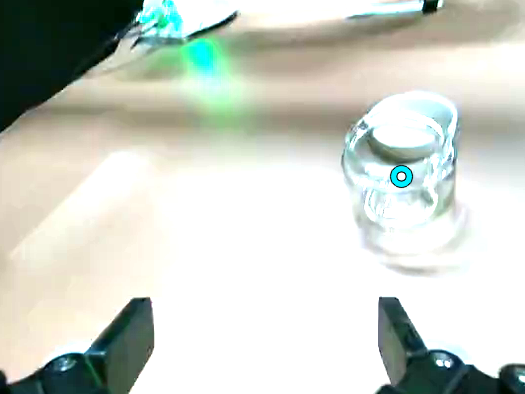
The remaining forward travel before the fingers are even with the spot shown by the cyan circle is 132 millimetres.
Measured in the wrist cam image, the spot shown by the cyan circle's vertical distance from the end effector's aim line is 32 millimetres up.
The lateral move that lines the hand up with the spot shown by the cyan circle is 91 millimetres to the right.
